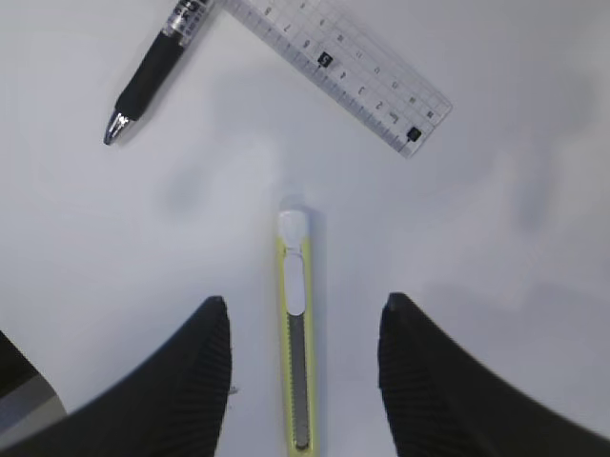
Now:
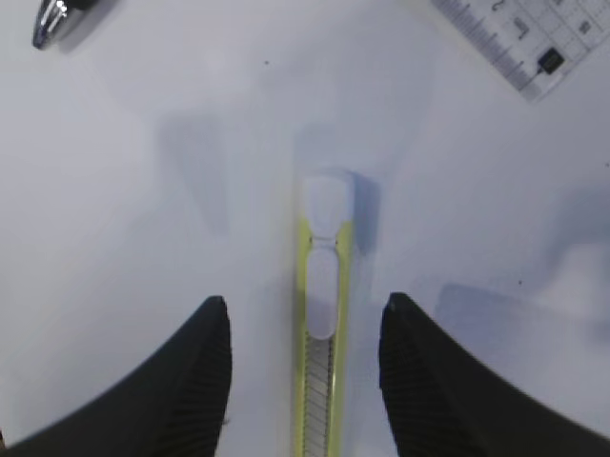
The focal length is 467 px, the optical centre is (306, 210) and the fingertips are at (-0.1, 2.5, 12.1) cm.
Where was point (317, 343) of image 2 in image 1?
[294, 318]
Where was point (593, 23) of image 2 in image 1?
[434, 112]
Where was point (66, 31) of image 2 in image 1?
[123, 133]
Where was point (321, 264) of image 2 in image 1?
[292, 265]
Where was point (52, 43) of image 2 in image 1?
[115, 141]
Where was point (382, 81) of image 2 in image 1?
[319, 149]
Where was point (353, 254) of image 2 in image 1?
[312, 259]
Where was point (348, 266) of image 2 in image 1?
[310, 266]
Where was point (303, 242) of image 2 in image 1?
[280, 252]
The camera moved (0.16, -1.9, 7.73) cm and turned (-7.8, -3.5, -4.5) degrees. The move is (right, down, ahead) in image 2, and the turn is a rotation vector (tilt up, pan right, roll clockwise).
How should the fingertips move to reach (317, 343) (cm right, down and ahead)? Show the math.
Same point in image 1: (294, 318)
Lens distortion: small
With the camera's turn undone = (294, 318) rotated by (7.8, 3.5, 4.5) degrees = (317, 253)
Disparity in y = 253 - 343 = -90 px
Pixels from centre = 253 - 210 = 43 px
Depth = (focal length * move down - pixels from centre * move ahead) / disparity = (467 * (-1.9) - 43 * 7.73) / (-90) = (-887.3 - 332.39) / (-90) = -1219.69 / (-90) = 13.6 cm
Right of the camera = (x - centre x) * depth / focal length = (317 - 306) * 13.6 / 467 = 0.3 cm
Down from the camera = (y - centre y) * depth / focal length = (343 - 210) * 13.6 / 467 = 3.9 cm
From the fingertips = (right, down, depth) - fingertips = (0.3, 3.9, 13.6) - (-0.1, 2.5, 12.1) = (0.4, 1.4, 1.5) cm
Between the fingers? no
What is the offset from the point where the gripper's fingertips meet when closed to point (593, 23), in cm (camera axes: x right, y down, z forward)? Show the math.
Same point in image 1: (434, 112)
Lens distortion: small
With the camera's turn undone = (434, 112) rotated by (7.8, 3.5, 4.5) degrees = (481, 53)
Disparity in x = 481 - 593 = -112 px
Pixels from centre = 481 - 306 = 175 px
Depth = (focal length * move right - pixels from centre * move ahead) / disparity = (467 * 0.16 - 175 * 7.73) / (-112) = (74.72 - 1352.75) / (-112) = -1278.03 / (-112) = 11.4 cm
Right of the camera = (x - centre x) * depth / focal length = (593 - 306) * 11.4 / 467 = 7.0 cm
Down from the camera = (y - centre y) * depth / focal length = (23 - 210) * 11.4 / 467 = -4.6 cm
From the fingertips = (right, down, depth) - fingertips = (7.0, -4.6, 11.4) - (-0.1, 2.5, 12.1) = (7.1, -7.1, -0.7) cm
Between the fingers? no
